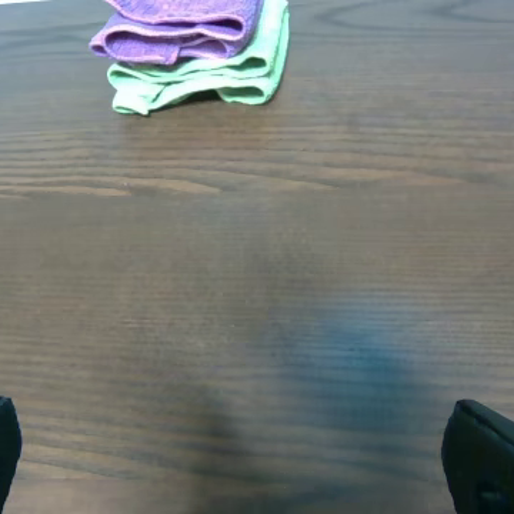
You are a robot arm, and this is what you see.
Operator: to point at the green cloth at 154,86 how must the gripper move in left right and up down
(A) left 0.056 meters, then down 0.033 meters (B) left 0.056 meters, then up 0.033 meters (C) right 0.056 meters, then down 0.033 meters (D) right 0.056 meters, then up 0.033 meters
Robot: (B)
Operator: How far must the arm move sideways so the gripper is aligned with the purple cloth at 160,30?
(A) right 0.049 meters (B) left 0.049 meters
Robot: (B)
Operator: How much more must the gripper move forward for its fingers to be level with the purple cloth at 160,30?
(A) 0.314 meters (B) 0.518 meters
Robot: (A)
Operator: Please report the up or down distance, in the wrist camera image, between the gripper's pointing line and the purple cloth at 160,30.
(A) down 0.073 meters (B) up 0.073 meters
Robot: (B)
